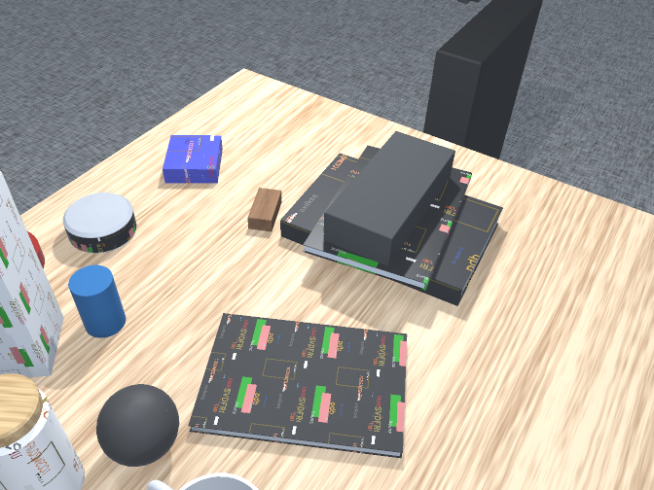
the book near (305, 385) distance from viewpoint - 63.5cm
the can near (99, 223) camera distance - 76.7cm
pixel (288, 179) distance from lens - 89.5cm
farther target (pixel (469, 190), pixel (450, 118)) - Pixel (450, 118)
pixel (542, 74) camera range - 262.1cm
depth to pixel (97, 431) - 55.0cm
